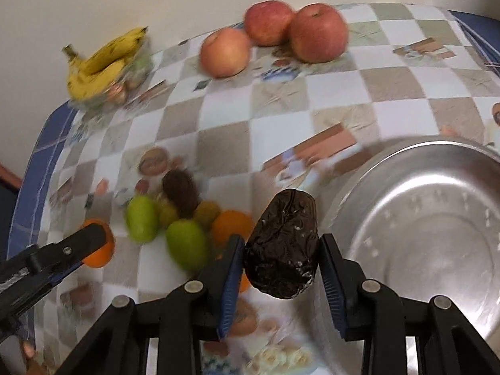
Prompt: Holding the camera still, in which sideways direction must the steel bowl at pixel <436, 216> be moved to be centred in the image?
A: right B: left
Response: B

Prompt: If the dark wrinkled fruit at pixel <281, 257> were pushed to the steel bowl at pixel <436, 216>, would it move closer to the viewer or farther from the viewer?
A: closer B: farther
Response: B

Prompt: If the robot picked up the dark wrinkled fruit at pixel <281, 257>, which horizontal direction would it need to carry it to reach the steel bowl at pixel <436, 216>?
A: left B: right
Response: B

